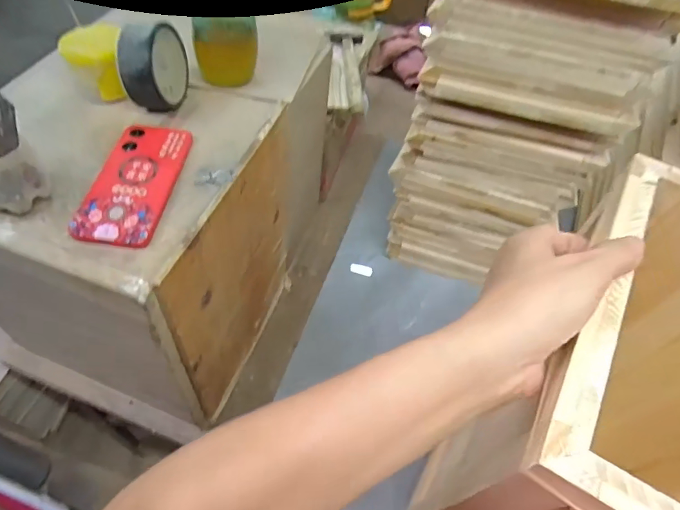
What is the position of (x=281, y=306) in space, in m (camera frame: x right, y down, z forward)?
(-0.107, 0.092, 0.798)

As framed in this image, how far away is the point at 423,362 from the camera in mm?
247

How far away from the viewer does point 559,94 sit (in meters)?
0.549

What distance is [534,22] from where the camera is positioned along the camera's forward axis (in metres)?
0.505

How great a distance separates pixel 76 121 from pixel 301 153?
30.3cm

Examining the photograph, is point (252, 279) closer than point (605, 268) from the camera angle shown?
No

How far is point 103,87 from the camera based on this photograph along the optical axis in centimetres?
50.1

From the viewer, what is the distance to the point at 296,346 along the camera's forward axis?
0.748 metres

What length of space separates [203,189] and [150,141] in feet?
0.301

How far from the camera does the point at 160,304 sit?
1.316 feet

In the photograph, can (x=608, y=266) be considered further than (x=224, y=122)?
No

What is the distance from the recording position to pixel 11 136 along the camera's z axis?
39.5cm

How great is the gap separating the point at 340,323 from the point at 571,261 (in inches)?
21.42

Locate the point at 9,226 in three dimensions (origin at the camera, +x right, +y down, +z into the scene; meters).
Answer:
(-0.318, -0.028, 0.405)

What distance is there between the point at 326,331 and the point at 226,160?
37.5 cm

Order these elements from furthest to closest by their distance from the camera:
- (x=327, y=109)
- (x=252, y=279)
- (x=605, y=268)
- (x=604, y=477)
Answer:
(x=327, y=109) → (x=252, y=279) → (x=605, y=268) → (x=604, y=477)

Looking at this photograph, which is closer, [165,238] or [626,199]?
[626,199]

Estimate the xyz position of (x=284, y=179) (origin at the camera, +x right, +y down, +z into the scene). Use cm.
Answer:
(-7.9, -10.5, 62.5)

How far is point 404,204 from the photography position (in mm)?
762

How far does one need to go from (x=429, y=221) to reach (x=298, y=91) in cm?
32.4

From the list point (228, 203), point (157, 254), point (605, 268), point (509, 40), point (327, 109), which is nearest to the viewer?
point (605, 268)

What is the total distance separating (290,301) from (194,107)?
0.386 meters

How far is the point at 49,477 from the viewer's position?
1.152 m
